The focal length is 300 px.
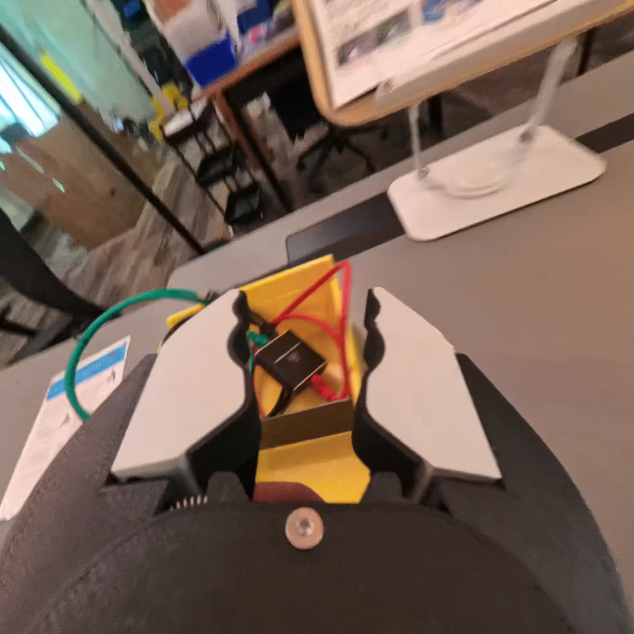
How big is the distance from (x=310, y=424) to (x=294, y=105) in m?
1.915

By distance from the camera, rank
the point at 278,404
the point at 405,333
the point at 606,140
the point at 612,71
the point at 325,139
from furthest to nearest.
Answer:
1. the point at 325,139
2. the point at 612,71
3. the point at 606,140
4. the point at 278,404
5. the point at 405,333

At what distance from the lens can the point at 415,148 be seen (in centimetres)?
40.8

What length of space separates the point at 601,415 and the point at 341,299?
0.219 metres

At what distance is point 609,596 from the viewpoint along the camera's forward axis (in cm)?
4.7

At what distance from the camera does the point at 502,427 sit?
70 mm

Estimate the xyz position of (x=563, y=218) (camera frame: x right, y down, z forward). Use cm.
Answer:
(27.6, -11.1, 35.2)

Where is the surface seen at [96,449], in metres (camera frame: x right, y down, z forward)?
(-0.047, 0.028, 0.063)

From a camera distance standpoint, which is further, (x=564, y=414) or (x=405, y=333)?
(x=564, y=414)

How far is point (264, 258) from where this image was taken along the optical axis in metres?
0.537

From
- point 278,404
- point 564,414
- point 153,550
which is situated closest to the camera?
point 153,550

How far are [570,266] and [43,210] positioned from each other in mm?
3672

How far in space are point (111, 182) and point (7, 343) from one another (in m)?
1.714

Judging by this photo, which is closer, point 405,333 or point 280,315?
point 405,333

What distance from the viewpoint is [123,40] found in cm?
288.1

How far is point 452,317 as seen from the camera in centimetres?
33.4

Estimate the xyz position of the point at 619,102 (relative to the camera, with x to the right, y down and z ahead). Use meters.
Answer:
(0.402, -0.287, 0.421)

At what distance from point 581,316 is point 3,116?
643.9 centimetres

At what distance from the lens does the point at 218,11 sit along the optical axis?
2.744 meters

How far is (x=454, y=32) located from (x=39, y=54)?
18.094ft

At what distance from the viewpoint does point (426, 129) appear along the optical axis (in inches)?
76.24

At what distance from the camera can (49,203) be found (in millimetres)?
2595

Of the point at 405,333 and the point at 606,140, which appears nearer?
the point at 405,333
